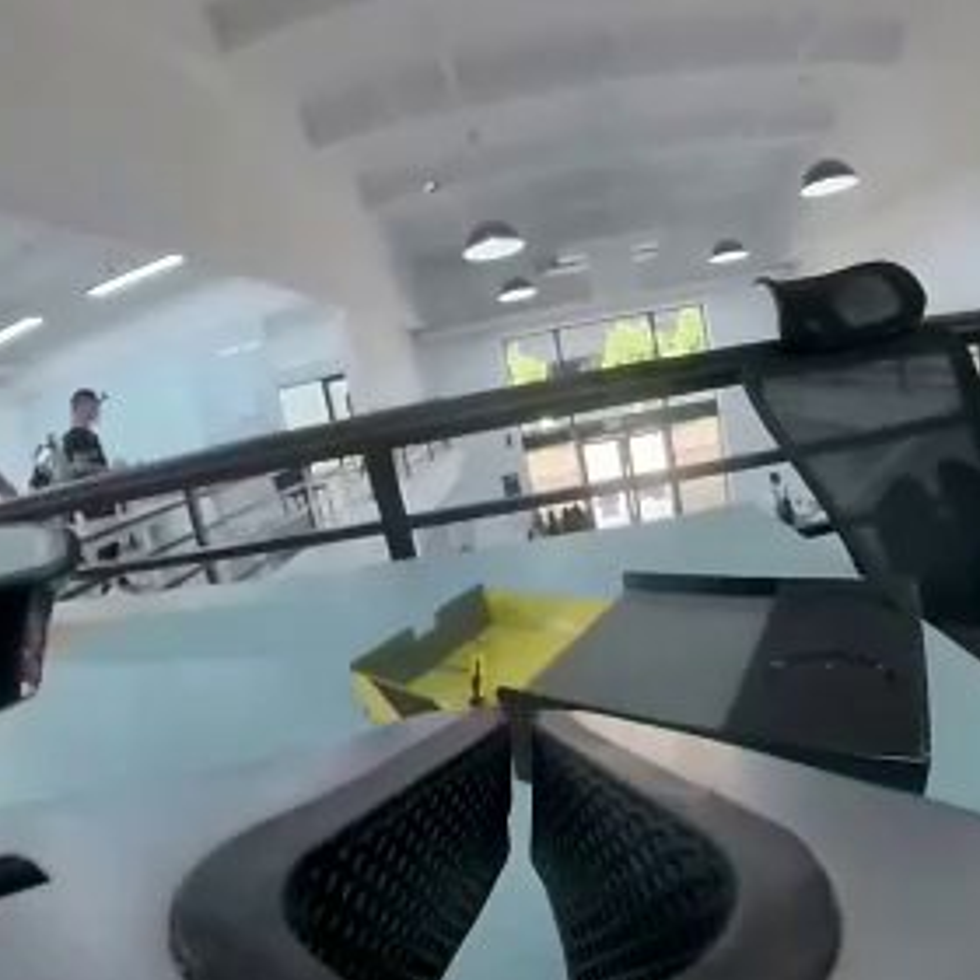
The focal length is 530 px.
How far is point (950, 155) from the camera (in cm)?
358.7
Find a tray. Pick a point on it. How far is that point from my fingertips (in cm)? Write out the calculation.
Where the fingertips would meet: at (487, 700), depth ≈ 10.7 cm
Tray: at (453, 645), depth ≈ 54.1 cm
Ahead = object depth − fingertip depth = 54.1 − 10.7 = 43.4 cm
Right of the fingertips ≈ -6.4 cm
Down from the fingertips ≈ 15.4 cm
Straight-line distance = √(ahead² + right² + down²) = √(43.4² + (-6.4)² + 15.4²) = 46.5 cm
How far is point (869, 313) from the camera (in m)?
0.83
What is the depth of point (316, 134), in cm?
407.9
